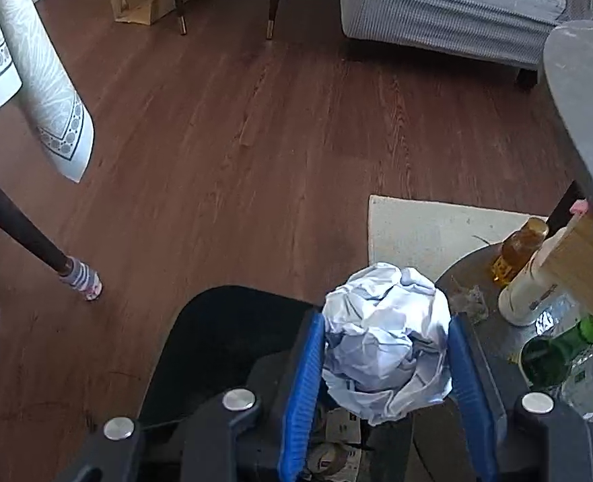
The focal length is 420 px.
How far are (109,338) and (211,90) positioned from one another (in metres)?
0.673

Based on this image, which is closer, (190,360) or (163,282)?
(190,360)

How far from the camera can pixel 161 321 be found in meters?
0.662

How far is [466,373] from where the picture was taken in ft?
0.286

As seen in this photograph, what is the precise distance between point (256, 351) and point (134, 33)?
122.0 centimetres

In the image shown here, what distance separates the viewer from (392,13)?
0.917 m

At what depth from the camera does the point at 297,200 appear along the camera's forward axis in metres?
0.814

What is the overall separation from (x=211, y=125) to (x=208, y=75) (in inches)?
8.89

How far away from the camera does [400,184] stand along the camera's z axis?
0.845 metres

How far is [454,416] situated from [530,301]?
17.6cm

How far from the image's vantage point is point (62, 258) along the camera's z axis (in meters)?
0.593

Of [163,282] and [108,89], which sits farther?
[108,89]

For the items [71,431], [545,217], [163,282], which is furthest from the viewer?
[545,217]

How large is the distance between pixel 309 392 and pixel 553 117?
18.4 centimetres

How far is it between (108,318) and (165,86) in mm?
657

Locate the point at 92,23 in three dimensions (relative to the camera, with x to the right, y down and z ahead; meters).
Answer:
(-0.829, -0.791, 1.289)

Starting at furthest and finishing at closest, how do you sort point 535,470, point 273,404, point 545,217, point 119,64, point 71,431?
point 119,64 → point 545,217 → point 71,431 → point 273,404 → point 535,470

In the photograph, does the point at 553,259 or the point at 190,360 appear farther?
the point at 190,360

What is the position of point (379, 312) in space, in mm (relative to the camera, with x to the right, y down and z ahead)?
(24, 21, 120)

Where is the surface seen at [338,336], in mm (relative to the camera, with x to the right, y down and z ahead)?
(12, 29, 123)

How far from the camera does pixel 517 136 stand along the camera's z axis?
0.968 meters

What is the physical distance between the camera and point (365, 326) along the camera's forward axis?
119 millimetres

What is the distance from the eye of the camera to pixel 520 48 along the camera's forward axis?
92.4 centimetres
